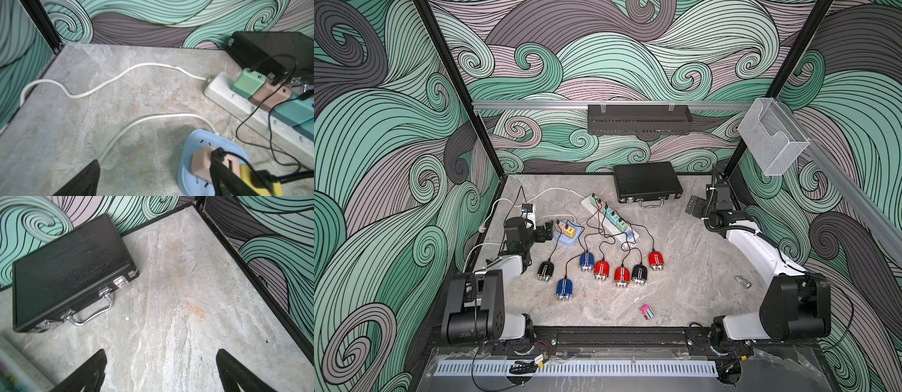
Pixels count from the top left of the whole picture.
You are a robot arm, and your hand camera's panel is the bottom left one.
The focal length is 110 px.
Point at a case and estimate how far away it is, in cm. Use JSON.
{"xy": [68, 272], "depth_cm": 27.3}
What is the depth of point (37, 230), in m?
0.314
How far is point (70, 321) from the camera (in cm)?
29.3
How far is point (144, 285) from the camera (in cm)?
31.0
